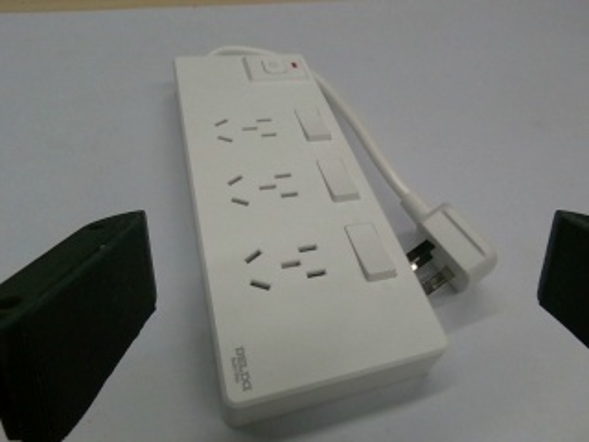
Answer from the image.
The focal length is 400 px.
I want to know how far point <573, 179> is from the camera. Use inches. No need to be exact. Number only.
10
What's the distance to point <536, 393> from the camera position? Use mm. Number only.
163
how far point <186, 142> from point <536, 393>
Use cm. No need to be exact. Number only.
20
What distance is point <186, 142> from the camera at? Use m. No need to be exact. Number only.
0.21
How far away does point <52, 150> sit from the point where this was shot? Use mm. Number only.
227
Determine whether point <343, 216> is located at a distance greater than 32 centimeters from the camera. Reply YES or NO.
NO
